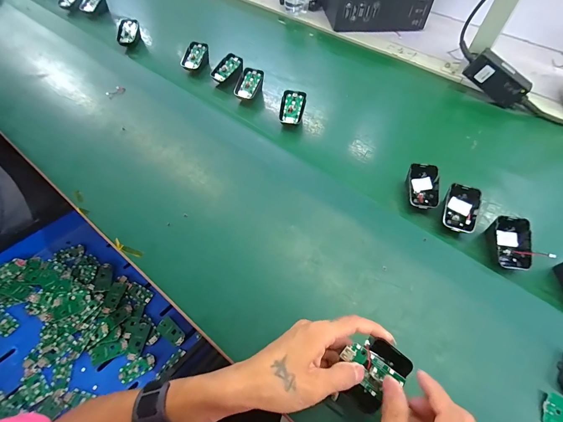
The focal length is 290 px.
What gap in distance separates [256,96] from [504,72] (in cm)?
47.4

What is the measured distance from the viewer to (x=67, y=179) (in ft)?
1.558

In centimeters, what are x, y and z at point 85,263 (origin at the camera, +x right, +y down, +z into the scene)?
(-43.2, 11.6, 63.8)

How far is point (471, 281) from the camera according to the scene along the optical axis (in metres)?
0.387

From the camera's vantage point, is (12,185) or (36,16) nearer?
(12,185)

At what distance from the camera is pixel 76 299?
0.592 m

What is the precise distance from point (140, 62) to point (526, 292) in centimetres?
86.0

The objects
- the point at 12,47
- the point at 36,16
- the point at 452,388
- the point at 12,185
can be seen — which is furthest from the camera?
the point at 36,16

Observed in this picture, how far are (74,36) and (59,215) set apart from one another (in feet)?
1.720

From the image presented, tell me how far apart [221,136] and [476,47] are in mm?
535

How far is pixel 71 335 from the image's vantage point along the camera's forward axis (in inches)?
21.92

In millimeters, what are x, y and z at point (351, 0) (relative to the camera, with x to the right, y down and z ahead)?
(165, -495, 680)

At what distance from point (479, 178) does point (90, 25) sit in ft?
3.553

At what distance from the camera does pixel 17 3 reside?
795 mm

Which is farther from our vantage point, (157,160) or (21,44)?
(21,44)

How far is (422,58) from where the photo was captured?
0.671 metres

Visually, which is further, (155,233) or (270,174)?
(270,174)

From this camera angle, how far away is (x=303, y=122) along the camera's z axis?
21.59 inches

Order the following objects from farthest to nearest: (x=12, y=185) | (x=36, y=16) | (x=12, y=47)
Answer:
(x=36, y=16) > (x=12, y=47) > (x=12, y=185)

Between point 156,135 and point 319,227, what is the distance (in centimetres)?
35.0

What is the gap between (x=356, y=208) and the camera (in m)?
0.438

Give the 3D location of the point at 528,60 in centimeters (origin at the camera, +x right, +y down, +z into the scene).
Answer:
(58.6, -35.6, 68.5)

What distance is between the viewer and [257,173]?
18.65 inches
